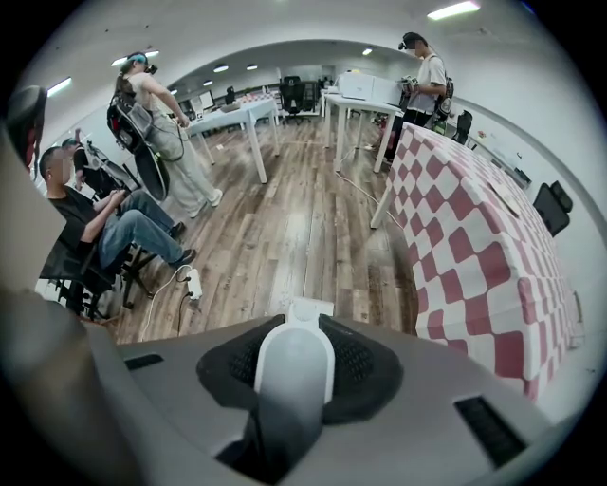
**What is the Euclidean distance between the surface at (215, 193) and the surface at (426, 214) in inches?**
64.9 inches

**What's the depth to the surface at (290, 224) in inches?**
43.8 inches

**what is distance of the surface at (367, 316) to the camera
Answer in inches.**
29.1 inches

